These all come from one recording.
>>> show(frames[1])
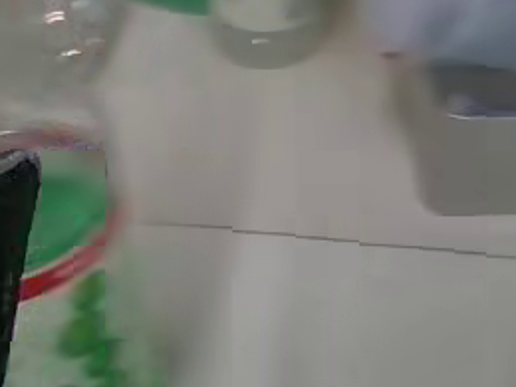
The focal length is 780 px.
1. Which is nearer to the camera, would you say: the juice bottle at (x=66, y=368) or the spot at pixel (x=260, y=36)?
Going with the juice bottle at (x=66, y=368).
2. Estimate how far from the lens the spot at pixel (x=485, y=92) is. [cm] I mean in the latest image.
32.1 centimeters, roughly.
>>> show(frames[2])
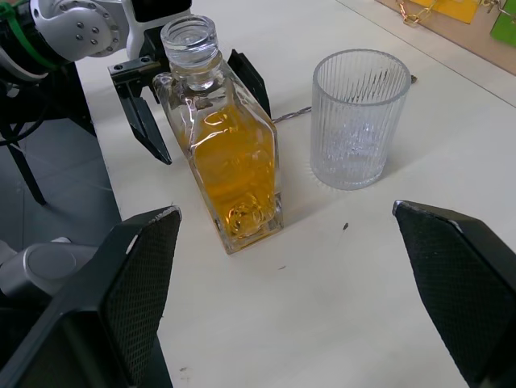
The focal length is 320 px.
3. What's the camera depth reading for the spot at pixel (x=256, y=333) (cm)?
The depth is 21.3 centimeters.
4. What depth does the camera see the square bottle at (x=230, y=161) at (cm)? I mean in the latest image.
18.5 centimeters from the camera.
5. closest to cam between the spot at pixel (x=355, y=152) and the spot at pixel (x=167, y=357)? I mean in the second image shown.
The spot at pixel (x=167, y=357) is the nearer one.
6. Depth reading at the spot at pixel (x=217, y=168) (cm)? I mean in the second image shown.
That's 18.6 centimeters.
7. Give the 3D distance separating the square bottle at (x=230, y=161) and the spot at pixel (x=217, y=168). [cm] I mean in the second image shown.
About 0.8 centimeters apart.
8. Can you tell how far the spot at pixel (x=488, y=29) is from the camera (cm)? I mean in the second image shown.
Somewhere near 34.3 centimeters.
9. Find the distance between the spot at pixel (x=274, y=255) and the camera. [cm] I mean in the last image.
The camera is 24.6 centimeters from the spot at pixel (x=274, y=255).
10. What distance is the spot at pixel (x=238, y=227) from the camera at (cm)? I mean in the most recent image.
I'd estimate 22.6 centimeters.
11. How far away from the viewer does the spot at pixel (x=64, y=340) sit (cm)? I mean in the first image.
19.6 centimeters from the camera.
